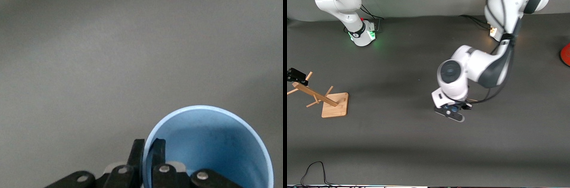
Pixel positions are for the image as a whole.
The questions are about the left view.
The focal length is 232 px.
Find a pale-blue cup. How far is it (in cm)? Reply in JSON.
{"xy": [216, 153], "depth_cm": 18.9}
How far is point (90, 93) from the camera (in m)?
0.45
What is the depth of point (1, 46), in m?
0.46
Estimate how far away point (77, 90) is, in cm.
45.3
